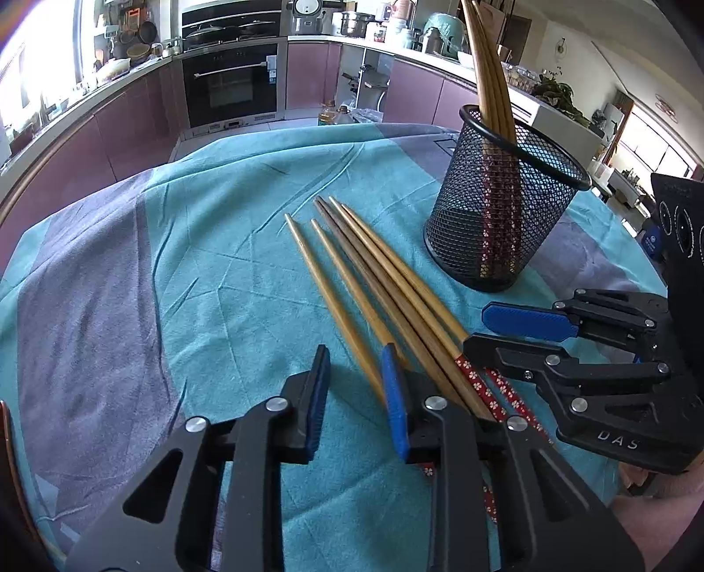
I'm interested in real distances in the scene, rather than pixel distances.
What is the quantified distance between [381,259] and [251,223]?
95mm

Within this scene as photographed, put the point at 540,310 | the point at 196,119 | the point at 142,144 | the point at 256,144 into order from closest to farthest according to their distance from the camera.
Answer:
the point at 540,310 < the point at 256,144 < the point at 142,144 < the point at 196,119

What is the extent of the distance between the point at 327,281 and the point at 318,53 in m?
2.341

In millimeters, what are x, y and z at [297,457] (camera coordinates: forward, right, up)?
(63, -16, -48)

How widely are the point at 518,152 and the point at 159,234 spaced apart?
0.742ft

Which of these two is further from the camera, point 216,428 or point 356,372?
point 356,372

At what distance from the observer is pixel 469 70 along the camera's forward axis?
2.063 ft

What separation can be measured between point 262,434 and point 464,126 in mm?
170

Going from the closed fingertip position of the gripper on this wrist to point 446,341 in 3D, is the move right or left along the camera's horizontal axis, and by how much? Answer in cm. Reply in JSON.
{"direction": "right", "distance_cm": 4.9}

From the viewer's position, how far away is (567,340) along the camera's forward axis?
0.498ft

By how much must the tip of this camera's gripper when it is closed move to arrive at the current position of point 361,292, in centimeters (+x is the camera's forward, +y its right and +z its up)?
(2.3, 0.4, 3.0)

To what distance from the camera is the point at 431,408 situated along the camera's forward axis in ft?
0.242

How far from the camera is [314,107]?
6.566 feet

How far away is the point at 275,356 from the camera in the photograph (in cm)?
12.8

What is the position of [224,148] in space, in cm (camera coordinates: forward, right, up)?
(22.0, -12.8, 13.3)

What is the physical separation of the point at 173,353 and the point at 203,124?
7.837 ft

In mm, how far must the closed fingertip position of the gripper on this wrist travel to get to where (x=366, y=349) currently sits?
8

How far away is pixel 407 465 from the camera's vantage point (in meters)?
0.103

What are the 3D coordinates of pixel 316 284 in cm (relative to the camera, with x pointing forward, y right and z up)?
(15.7, -2.3, 0.0)

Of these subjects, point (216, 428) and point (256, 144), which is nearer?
point (216, 428)

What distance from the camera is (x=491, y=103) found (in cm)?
12.6

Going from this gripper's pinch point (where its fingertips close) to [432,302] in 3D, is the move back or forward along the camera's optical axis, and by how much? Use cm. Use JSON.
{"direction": "forward", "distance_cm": 2.2}

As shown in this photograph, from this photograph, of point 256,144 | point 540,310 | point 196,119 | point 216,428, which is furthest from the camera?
point 196,119

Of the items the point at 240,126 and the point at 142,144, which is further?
the point at 240,126

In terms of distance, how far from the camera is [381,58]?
113.5 cm

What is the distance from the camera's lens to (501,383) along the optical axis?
12.0 cm

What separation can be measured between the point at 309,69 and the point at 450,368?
240.3cm
